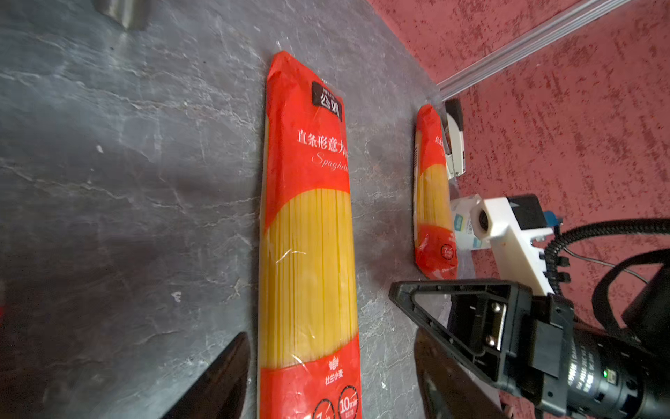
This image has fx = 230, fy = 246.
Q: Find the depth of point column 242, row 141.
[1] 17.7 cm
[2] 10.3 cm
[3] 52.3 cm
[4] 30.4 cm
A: 1
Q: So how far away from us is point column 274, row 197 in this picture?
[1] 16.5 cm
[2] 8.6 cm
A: 1
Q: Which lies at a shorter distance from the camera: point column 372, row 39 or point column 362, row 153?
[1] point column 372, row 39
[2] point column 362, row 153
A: 2
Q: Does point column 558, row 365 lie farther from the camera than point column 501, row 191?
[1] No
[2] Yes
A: 1
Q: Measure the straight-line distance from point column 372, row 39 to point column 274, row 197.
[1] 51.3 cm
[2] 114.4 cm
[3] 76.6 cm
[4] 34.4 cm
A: 4
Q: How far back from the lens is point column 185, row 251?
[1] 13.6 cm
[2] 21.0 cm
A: 1
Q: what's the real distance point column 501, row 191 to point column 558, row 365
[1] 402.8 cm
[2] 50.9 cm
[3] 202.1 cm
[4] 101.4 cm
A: 2
